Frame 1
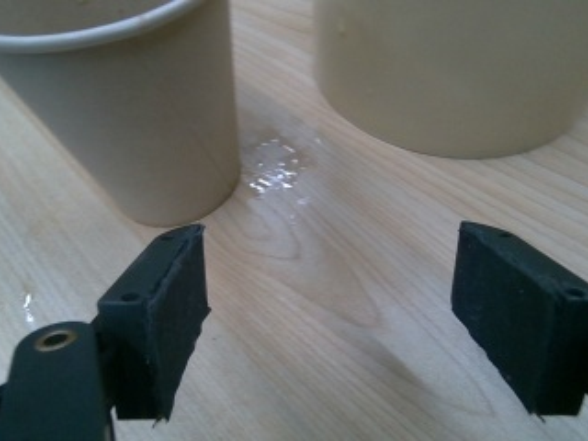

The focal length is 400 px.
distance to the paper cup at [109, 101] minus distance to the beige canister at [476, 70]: -33 millimeters.
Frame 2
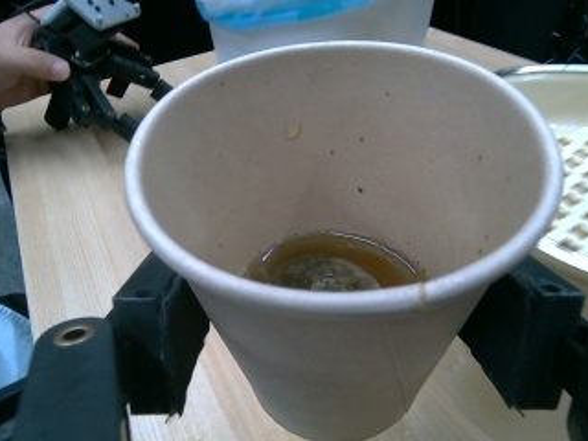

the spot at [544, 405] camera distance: 75 millimeters.
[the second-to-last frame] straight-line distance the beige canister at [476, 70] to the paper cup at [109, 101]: 116 millimeters.
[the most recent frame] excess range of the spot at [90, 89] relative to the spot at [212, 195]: 271 millimeters.
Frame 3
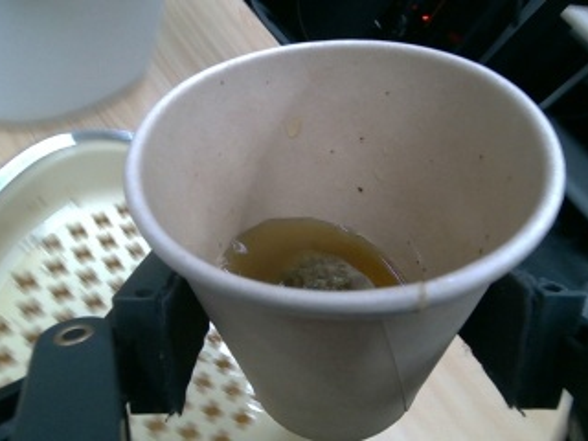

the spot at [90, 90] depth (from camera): 314 millimeters.
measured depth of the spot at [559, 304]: 68 millimeters.
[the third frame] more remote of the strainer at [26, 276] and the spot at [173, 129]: The strainer at [26, 276].
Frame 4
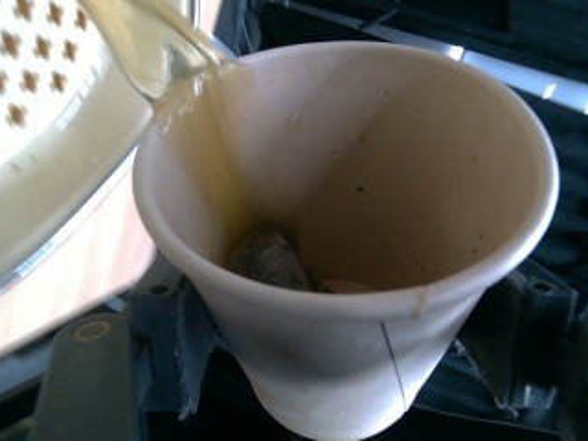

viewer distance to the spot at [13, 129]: 122 millimeters.
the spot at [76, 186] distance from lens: 133 millimeters.
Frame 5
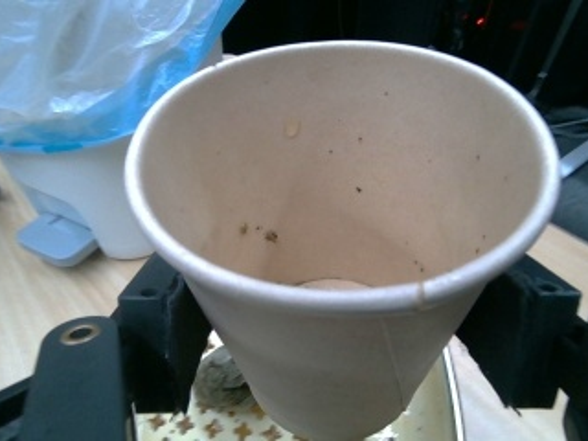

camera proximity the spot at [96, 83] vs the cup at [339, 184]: The cup at [339, 184].
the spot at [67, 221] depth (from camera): 359 millimeters.
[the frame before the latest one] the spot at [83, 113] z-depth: 139 millimeters.
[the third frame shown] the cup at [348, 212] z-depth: 130 millimeters.
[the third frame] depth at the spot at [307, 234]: 131 millimeters.
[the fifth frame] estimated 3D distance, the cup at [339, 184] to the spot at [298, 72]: 38 millimeters.
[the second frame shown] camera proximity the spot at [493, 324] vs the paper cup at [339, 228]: The spot at [493, 324].
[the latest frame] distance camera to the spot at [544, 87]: 1872 millimeters.
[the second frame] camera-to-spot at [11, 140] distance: 428 millimeters.
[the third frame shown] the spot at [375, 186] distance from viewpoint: 118 millimeters.
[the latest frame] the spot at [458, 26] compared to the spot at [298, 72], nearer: The spot at [298, 72].
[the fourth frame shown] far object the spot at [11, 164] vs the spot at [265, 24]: The spot at [265, 24].
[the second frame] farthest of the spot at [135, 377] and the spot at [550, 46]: The spot at [550, 46].
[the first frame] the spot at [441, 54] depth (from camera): 133 millimeters.
